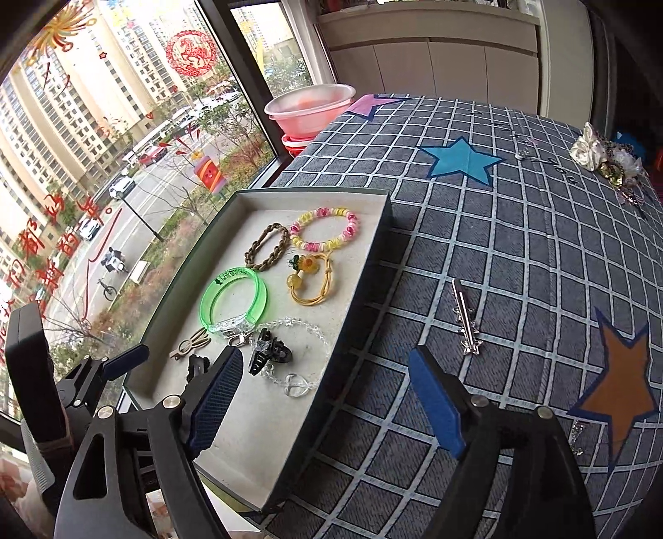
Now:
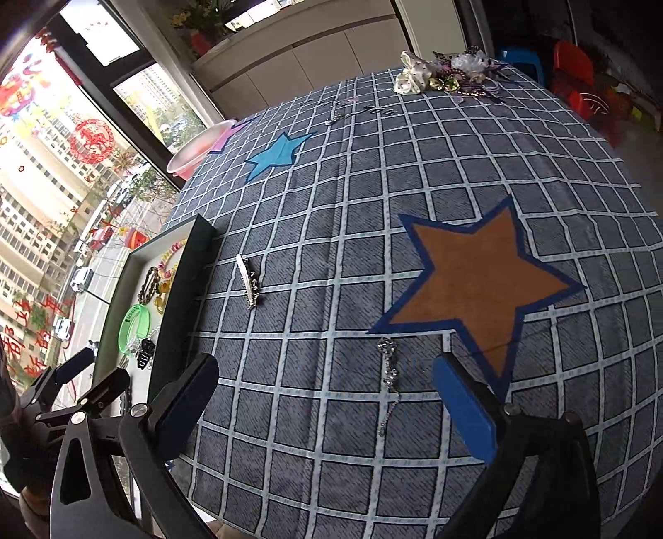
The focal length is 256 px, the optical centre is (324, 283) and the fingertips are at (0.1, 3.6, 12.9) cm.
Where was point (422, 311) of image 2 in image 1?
[597, 403]
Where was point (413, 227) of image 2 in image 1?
[602, 326]
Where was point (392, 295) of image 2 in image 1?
[585, 384]
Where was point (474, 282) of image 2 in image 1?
[623, 390]
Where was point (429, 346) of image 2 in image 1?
[593, 433]
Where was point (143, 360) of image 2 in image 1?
[258, 362]
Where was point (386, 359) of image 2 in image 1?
[574, 438]
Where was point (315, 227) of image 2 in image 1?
[536, 286]
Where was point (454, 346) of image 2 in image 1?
[603, 435]
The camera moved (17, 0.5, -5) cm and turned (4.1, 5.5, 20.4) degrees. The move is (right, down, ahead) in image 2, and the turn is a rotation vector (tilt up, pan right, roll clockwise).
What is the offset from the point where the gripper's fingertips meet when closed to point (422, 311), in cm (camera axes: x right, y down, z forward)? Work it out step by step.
Match in image 1: (597, 403)
Lens distortion: too large to triangulate
Estimated depth ≈ 16.1 cm
Right of the camera ≈ 6.5 cm
Down from the camera ≈ 1.9 cm
From the fingertips = (right, down, depth) - fingertips = (6.5, 1.9, 16.1) - (0.1, 3.6, 12.9) = (6.4, -1.7, 3.2) cm
Would the fingertips close on that exact spot? no
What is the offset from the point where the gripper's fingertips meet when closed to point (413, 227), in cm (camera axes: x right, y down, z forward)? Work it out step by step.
Match in image 1: (602, 326)
Lens distortion: too large to triangulate
Estimated depth ≈ 19.4 cm
Right of the camera ≈ 7.2 cm
Down from the camera ≈ -4.5 cm
From the fingertips = (right, down, depth) - fingertips = (7.2, -4.5, 19.4) - (0.1, 3.6, 12.9) = (7.1, -8.1, 6.5) cm
Would the fingertips close on that exact spot? no
